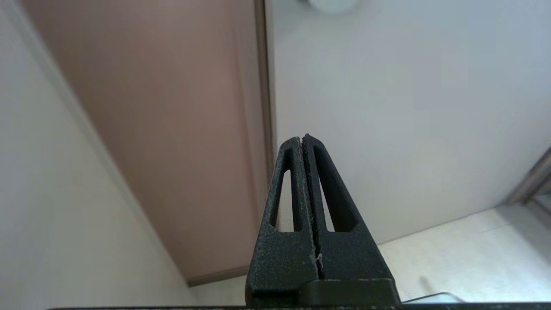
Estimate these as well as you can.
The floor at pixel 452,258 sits 94 centimetres from the camera.
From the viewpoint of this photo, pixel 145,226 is 56 centimetres away.
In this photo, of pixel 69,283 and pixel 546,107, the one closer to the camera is pixel 69,283.
